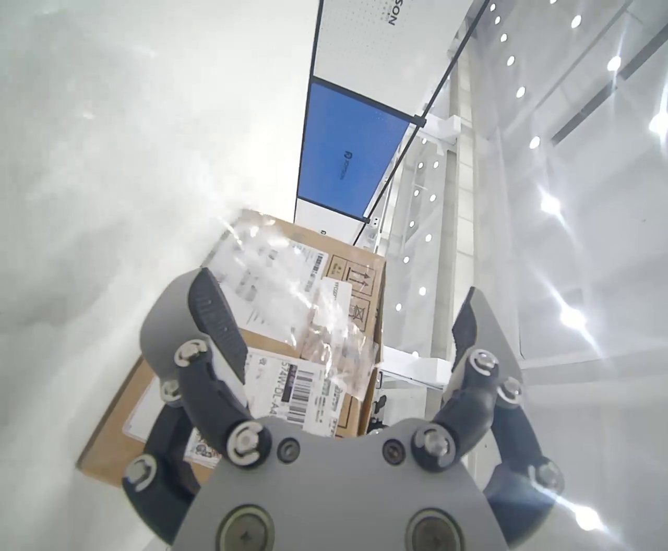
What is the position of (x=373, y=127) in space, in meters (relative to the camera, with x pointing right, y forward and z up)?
(0.308, 2.303, 1.386)

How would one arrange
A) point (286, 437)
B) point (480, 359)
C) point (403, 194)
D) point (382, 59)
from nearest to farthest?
point (286, 437), point (480, 359), point (382, 59), point (403, 194)

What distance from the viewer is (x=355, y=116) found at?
225.9 cm

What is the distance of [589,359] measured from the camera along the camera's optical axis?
10.601 ft

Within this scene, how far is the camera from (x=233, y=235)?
0.771 ft

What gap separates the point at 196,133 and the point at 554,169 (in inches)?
234.69

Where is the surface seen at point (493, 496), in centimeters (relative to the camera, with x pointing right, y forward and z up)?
(4.0, 6.0, -5.8)

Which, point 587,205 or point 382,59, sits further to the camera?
point 587,205

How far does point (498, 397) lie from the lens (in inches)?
2.95

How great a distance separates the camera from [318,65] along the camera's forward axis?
78.36 inches

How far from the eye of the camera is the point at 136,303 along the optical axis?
0.487 ft

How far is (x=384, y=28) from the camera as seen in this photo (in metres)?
1.686

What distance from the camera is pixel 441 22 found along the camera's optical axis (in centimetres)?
157.3

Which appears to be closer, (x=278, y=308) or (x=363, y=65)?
(x=278, y=308)

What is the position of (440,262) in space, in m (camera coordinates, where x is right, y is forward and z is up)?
(2.339, 5.828, 0.310)

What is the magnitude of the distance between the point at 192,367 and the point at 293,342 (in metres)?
0.131

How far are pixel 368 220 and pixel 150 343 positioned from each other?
11.275 feet

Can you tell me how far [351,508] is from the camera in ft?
0.158

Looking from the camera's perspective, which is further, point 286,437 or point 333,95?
point 333,95

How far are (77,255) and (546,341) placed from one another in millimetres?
5178

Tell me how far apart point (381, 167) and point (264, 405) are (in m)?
2.798

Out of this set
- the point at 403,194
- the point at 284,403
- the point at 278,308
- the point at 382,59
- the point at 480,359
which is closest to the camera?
the point at 480,359

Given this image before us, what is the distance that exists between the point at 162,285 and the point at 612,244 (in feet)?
16.473
